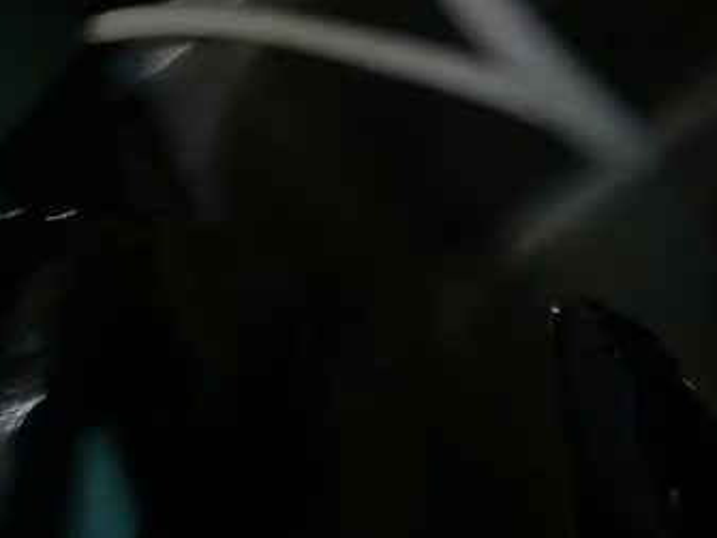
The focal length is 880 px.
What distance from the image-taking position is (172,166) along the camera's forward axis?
306 mm

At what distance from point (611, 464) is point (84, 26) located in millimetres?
287

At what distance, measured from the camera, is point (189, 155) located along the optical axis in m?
0.309

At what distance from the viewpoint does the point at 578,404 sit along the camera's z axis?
0.093 metres

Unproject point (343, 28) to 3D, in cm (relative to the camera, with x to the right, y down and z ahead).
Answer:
(-0.5, -8.8, 31.4)

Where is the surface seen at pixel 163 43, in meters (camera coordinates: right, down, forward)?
(-0.073, -0.085, 0.327)

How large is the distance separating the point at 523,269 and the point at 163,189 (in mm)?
204

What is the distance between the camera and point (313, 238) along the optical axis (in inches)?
12.82

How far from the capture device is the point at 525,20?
208 millimetres

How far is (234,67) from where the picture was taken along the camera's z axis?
31.8cm

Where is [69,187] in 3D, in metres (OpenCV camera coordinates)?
(-0.090, -0.026, 0.275)

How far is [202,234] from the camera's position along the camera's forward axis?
0.938ft

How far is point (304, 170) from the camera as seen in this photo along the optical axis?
1.083 ft

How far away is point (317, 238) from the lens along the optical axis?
0.328 m

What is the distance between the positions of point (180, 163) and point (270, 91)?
0.043 metres
